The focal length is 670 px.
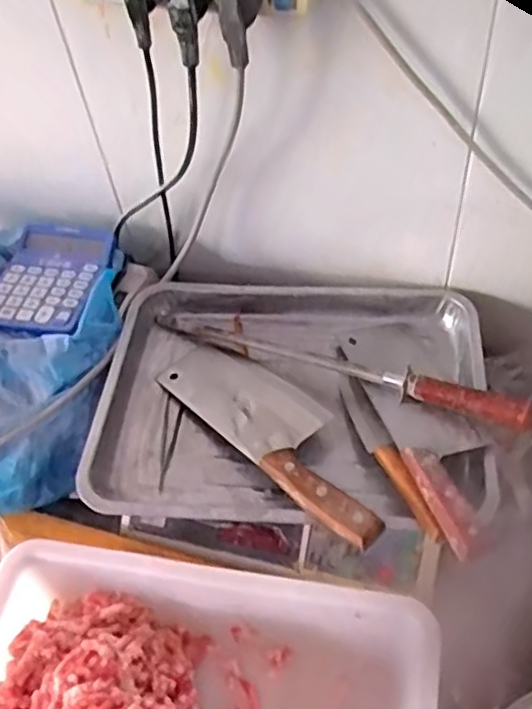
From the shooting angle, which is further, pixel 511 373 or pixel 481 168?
pixel 511 373

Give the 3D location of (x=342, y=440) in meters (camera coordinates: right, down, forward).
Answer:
(0.080, 0.090, 0.707)

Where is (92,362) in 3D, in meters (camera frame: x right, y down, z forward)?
(-0.187, 0.008, 0.735)

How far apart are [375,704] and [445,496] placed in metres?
0.209

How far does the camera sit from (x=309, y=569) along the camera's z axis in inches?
27.36

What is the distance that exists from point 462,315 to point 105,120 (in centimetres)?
45.1

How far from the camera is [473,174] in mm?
639

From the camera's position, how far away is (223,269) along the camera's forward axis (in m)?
0.874

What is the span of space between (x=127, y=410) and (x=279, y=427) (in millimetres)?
166

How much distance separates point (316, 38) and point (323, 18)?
0.069 ft

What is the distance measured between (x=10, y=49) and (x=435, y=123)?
0.820 m

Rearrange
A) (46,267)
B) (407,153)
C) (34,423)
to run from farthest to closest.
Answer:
(46,267) > (34,423) > (407,153)

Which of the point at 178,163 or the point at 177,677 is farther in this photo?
the point at 178,163

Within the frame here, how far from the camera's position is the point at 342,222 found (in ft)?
2.460

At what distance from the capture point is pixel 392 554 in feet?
2.201

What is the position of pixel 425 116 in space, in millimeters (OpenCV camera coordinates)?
(146, -218, 606)

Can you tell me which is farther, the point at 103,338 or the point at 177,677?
the point at 103,338

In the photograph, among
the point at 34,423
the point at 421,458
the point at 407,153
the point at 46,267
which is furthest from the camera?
the point at 46,267

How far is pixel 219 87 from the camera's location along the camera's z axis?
2.091 ft

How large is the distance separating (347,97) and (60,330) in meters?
0.388

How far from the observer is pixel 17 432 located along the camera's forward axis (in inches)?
28.75

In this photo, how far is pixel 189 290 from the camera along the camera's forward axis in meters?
0.808

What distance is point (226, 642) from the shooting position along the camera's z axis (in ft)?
2.074
